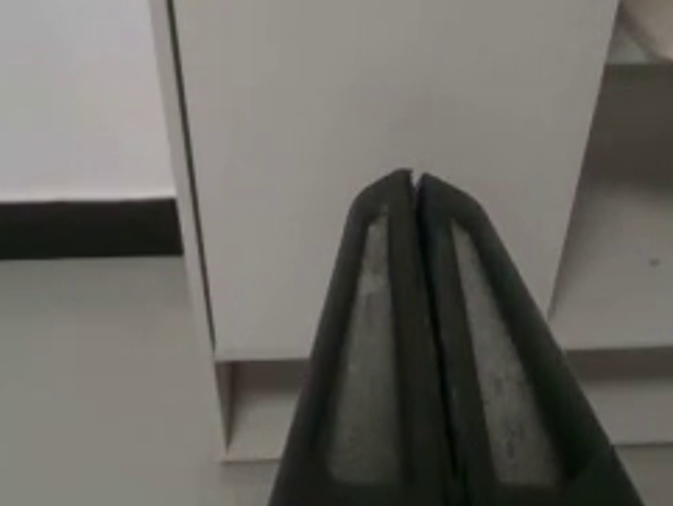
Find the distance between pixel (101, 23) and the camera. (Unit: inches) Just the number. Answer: 35.1
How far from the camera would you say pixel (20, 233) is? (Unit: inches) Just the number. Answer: 41.3
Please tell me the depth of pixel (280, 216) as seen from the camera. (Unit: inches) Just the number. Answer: 26.3
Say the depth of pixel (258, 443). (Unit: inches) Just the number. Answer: 34.4
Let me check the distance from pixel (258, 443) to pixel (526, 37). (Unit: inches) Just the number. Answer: 18.6
